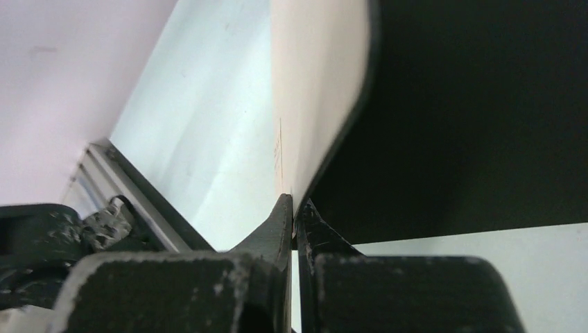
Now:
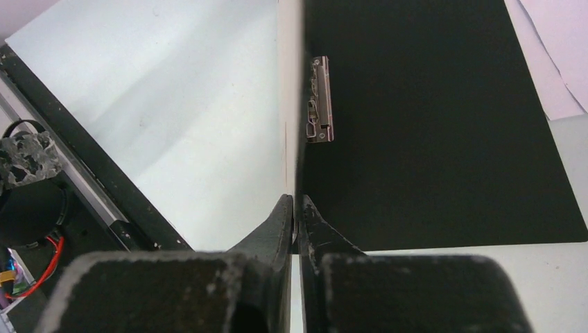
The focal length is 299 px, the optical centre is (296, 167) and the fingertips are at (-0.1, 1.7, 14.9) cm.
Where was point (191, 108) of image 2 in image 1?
[218, 146]
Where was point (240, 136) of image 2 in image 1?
[258, 158]
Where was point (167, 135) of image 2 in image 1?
[207, 176]
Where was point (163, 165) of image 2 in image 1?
[208, 204]
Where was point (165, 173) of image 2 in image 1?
[210, 211]
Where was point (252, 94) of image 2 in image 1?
[261, 114]
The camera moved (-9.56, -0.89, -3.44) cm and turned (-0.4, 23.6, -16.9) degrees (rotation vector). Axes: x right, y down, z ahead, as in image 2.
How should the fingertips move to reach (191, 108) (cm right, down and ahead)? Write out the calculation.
Same point in image 1: (218, 146)
Lens distortion: small
Without the rotation = (218, 146) rotated by (0.4, -23.6, 16.9) degrees = (76, 91)
Shift in x = 76 - 191 = -115 px
Pixels from centre = 76 - 296 = -220 px
Depth = (focal length · move right - pixels from centre · move ahead) / shift = (299 · (-9.56) - (-220) · (-3.44)) / (-115) = (-2858.44 - 756.8) / (-115) = -3615.24 / (-115) = 31.4 cm
Right of the camera ≈ -11.2 cm
Down from the camera ≈ -6.3 cm
From the fingertips = (right, down, depth) - fingertips = (-11.2, -6.3, 31.4) - (-0.1, 1.7, 14.9) = (-11.1, -8.0, 16.5) cm
Is that point where the fingertips would close? no
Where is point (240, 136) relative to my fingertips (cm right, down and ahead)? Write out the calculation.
Same point in image 1: (258, 158)
Lens distortion: small
Without the rotation = (258, 158) rotated by (0.4, -23.6, 16.9) degrees = (125, 122)
Shift in x = 125 - 240 = -115 px
Pixels from centre = 125 - 296 = -171 px
Depth = (focal length · move right - pixels from centre · move ahead) / shift = (299 · (-9.56) - (-171) · (-3.44)) / (-115) = (-2858.44 - 588.24) / (-115) = -3446.68 / (-115) = 30.0 cm
Right of the camera = (x - centre x) · depth / focal length = (240 - 296) · 30.0 / 299 = -5.6 cm
Down from the camera = (y - centre y) · depth / focal length = (136 - 167) · 30.0 / 299 = -3.1 cm
From the fingertips = (right, down, depth) - fingertips = (-5.6, -3.1, 30.0) - (-0.1, 1.7, 14.9) = (-5.5, -4.8, 15.1) cm
Is that point where the fingertips would close? no
